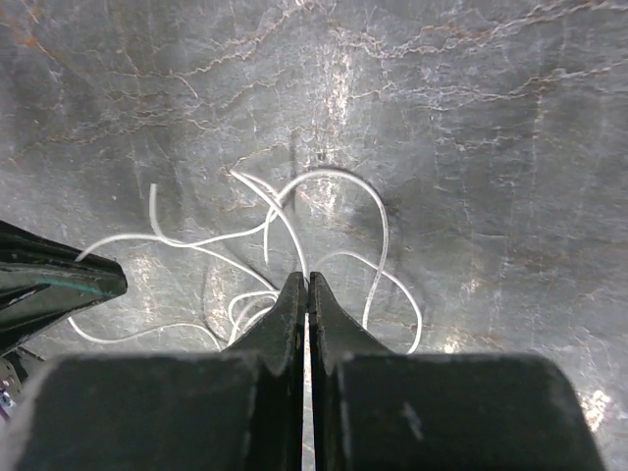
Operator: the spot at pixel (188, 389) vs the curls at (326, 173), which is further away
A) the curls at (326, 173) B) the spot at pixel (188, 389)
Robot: A) the curls at (326, 173)
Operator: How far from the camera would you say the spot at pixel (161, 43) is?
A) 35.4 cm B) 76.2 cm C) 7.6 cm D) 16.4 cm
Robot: D) 16.4 cm
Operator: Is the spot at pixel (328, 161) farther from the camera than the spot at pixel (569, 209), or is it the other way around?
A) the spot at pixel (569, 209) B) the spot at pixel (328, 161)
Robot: B) the spot at pixel (328, 161)
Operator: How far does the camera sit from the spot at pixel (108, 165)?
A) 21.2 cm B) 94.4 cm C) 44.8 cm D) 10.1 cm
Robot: A) 21.2 cm
